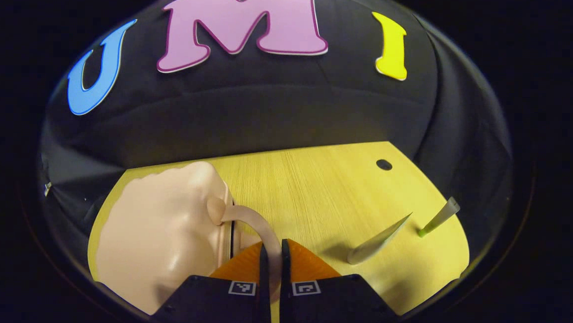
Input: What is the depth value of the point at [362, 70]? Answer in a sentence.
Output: The estimated depth of the point at [362, 70] from the camera is 0.291 m.
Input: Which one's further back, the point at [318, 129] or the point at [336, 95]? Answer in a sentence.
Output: Of the point at [318, 129] and the point at [336, 95], the one with the larger depth is the point at [318, 129].
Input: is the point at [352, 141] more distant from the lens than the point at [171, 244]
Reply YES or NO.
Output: YES.
